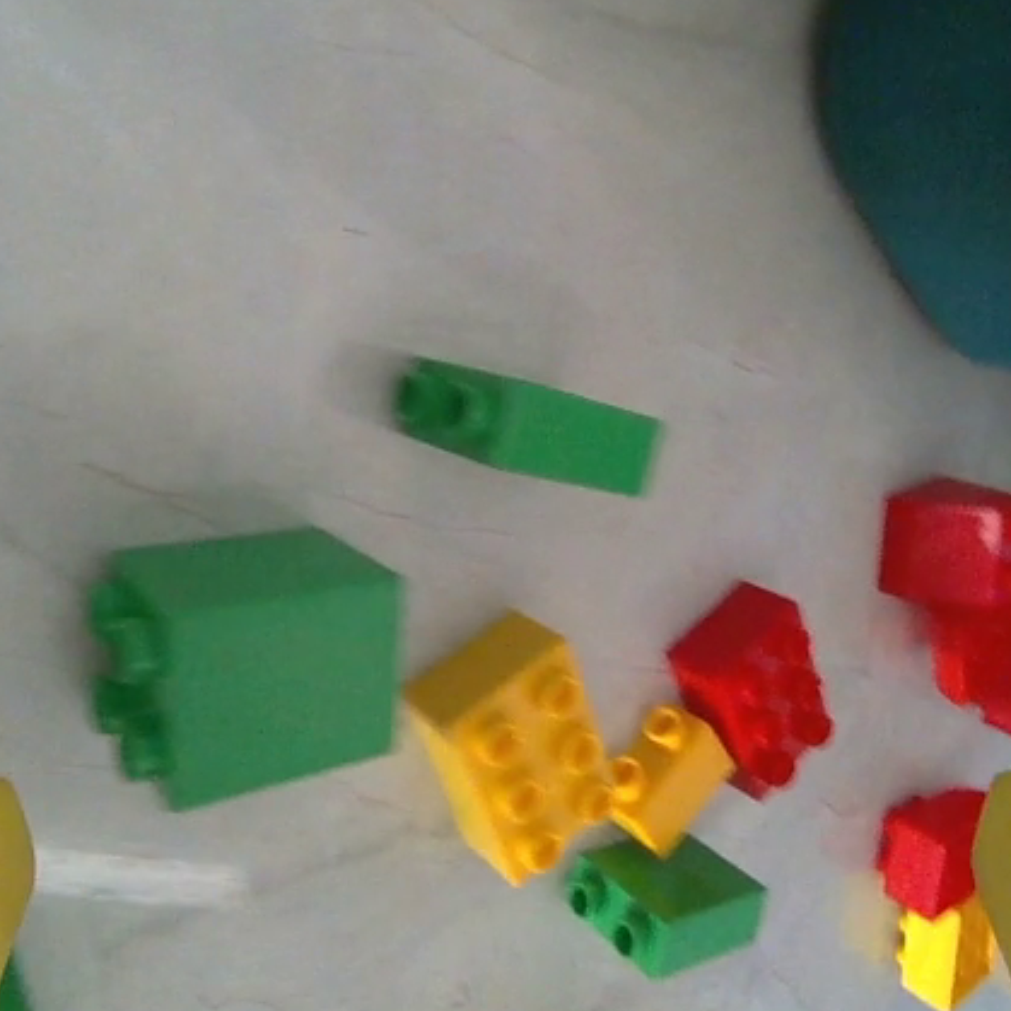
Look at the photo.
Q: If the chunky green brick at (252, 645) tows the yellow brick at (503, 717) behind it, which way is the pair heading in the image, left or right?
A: left
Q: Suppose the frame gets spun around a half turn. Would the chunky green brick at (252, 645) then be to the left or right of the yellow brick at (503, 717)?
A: right
